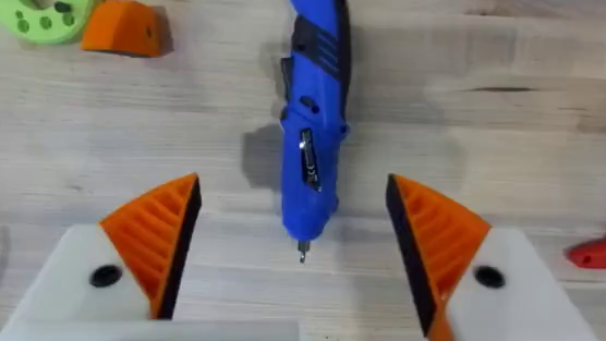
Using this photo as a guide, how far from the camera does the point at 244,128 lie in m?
0.349

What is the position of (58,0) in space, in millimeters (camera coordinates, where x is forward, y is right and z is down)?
(323, -202, -141)

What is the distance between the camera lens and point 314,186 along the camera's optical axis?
31.5cm

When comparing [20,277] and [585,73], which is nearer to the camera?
[585,73]

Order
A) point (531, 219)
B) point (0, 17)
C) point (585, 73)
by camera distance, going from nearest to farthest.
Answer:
point (0, 17) < point (585, 73) < point (531, 219)

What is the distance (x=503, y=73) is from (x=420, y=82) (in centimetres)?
6.8

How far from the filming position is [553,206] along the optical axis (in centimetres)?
36.3

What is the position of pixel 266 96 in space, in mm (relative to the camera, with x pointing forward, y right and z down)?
(343, -32, -64)

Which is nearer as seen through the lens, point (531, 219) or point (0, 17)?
point (0, 17)

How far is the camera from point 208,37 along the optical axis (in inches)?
13.05

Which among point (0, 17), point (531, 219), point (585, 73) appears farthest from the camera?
point (531, 219)

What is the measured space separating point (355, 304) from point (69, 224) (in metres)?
0.284

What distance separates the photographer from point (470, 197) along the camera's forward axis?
36.2 cm

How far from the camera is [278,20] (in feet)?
1.076

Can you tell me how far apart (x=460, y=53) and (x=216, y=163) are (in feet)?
0.750

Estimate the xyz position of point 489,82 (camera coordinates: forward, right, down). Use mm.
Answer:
(338, 157, -74)

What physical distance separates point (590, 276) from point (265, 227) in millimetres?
306

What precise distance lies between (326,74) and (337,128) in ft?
0.137

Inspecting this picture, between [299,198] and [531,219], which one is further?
[531,219]

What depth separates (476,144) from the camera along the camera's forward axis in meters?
0.351

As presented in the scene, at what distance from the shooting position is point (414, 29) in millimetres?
329

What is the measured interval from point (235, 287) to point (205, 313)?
43 millimetres

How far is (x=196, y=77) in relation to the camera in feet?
1.113
